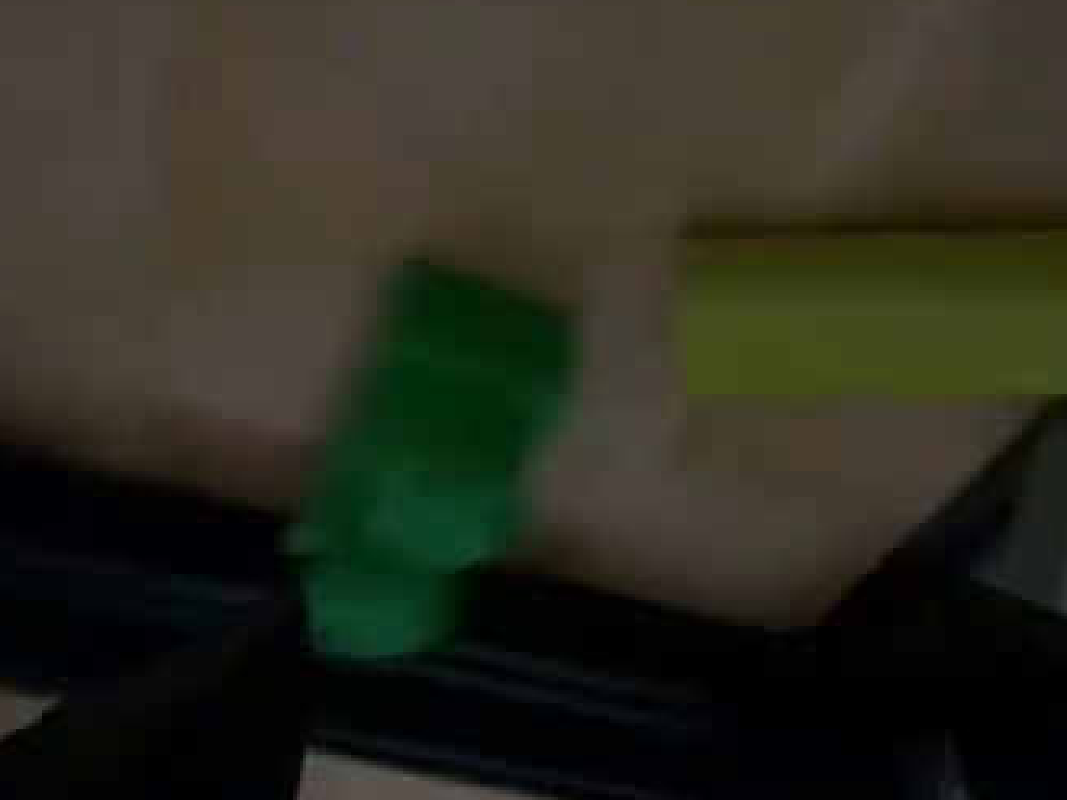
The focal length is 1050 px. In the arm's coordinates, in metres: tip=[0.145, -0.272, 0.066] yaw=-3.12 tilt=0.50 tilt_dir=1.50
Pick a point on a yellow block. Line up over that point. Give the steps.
Yellow block: at (923, 314)
Where the gripper would land: (631, 208)
Error right in the image ≈ 0.044 m
Error up in the image ≈ -0.008 m
Image right, in the arm's axes = (cos(yaw), sin(yaw)) = (cos(-3.12), sin(-3.12)) = (-1.000, -0.022)
Image up, in the arm's axes = (-sin(yaw), cos(yaw)) = (0.022, -1.000)
Move = error right × image right + error up × image up = 0.044 × (-1.000, -0.022) + (-0.008) × (0.022, -1.000) = (-0.044, 0.007) m
Target = tip + move = (0.145, -0.272) + (-0.044, 0.007) = (0.101, -0.265) m
Length of the move = √((-0.044)² + 0.007²) = 0.045 m
Lined up to begin with (within 0.02 m)? 0.045 ≥ 0.02, so no
